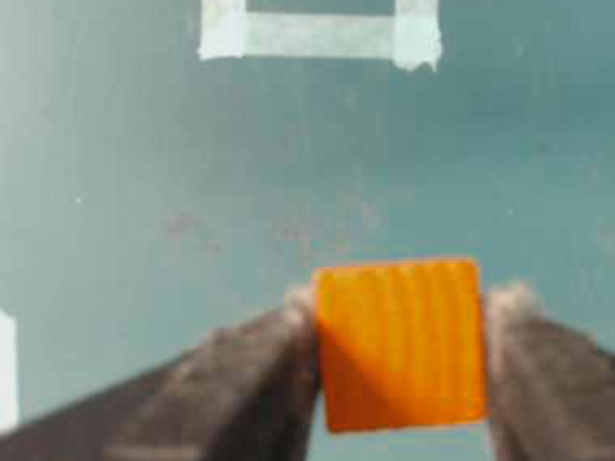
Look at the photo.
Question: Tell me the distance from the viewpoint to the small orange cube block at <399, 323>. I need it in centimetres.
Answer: 15.0 centimetres

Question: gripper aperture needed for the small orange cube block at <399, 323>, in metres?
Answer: 0.023 metres

